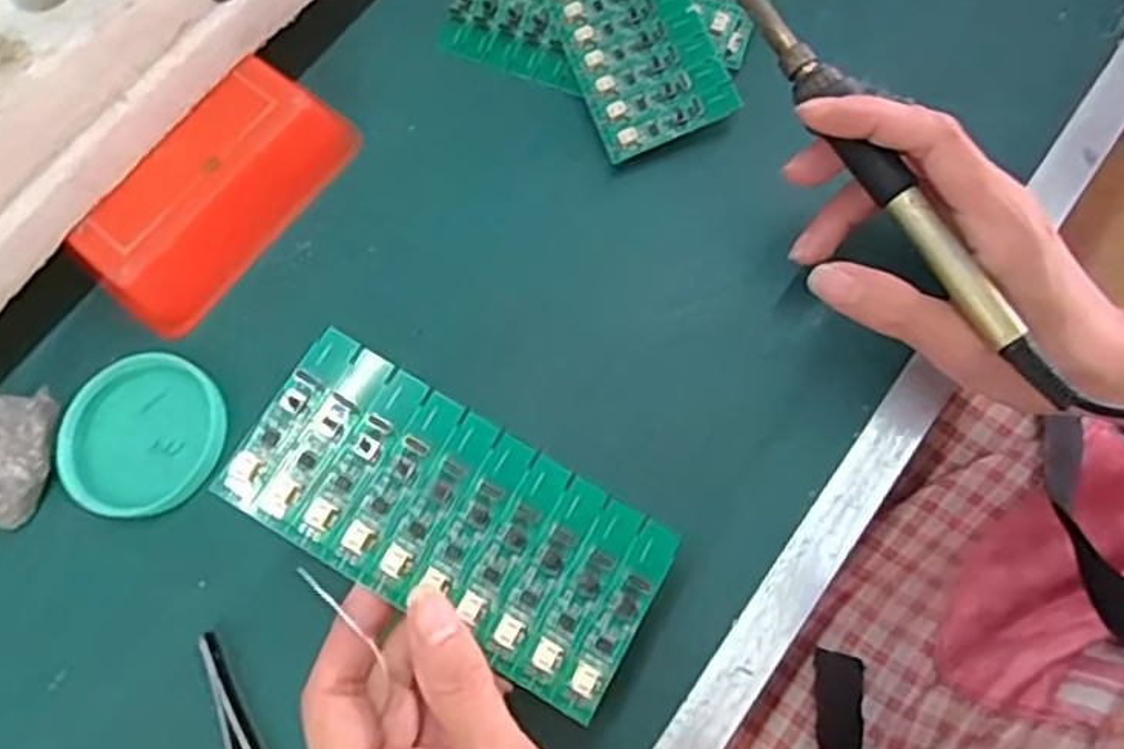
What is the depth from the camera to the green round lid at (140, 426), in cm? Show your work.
Edge pixels: (56, 436), (227, 436)
True size parallel to the image plane ≈ 7.3 cm
Size in the image = 227 - 56 = 171 px
Focal length ≈ 880 px
Distance from the camera = focal length * true size / size in the image = 880 * 7.3 / 171 = 37.6 cm
